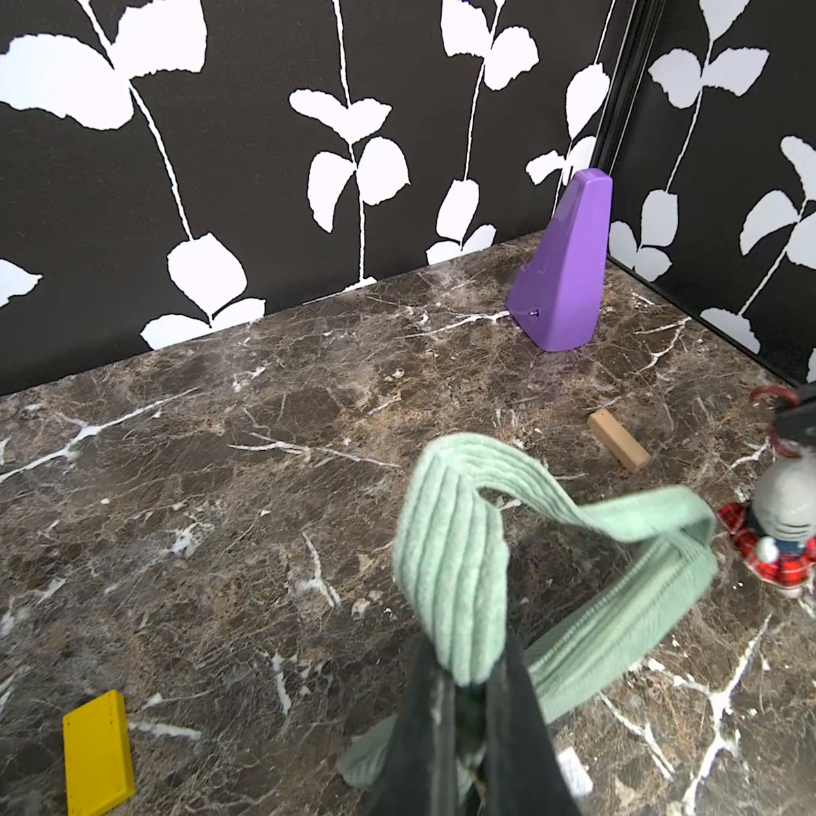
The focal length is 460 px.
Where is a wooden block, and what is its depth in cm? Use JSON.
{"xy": [630, 454], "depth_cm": 49.5}
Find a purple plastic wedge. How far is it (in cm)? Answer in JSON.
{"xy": [553, 301], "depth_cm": 57.3}
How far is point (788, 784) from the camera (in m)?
0.33
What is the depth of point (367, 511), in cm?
42.7
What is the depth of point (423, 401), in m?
0.53
